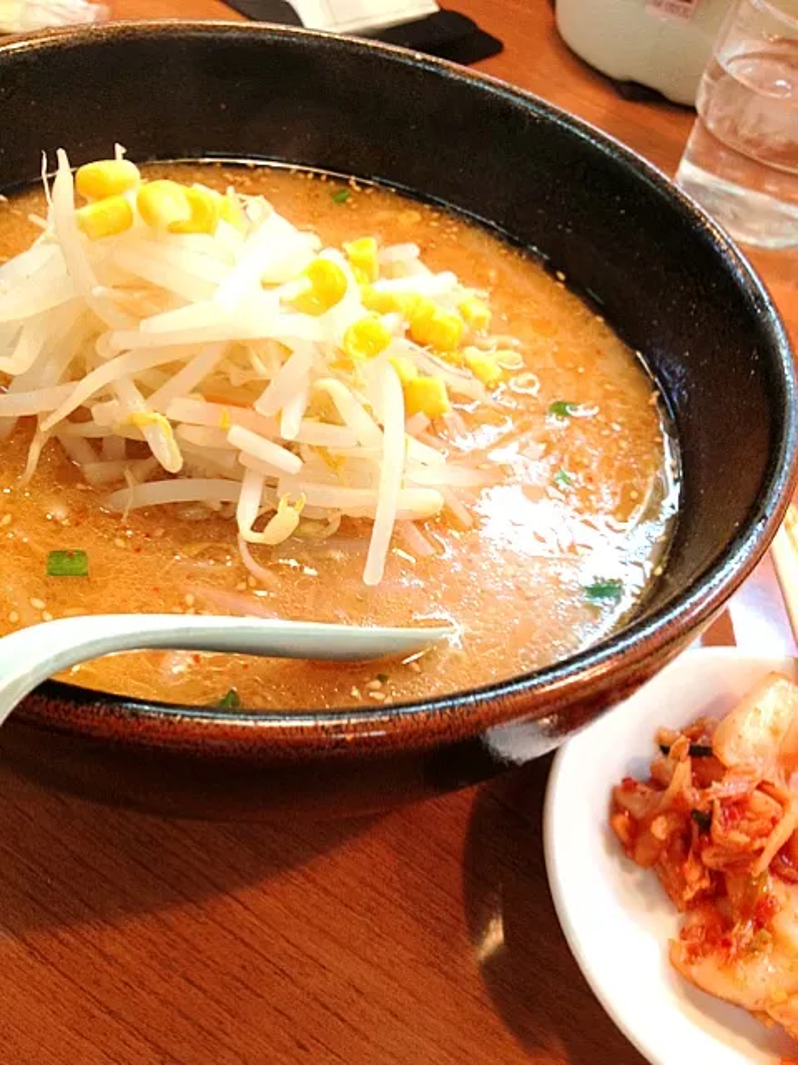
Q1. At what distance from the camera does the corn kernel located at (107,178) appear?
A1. Maybe 27.5 centimetres.

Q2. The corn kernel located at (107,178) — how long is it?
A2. 1.1 centimetres.

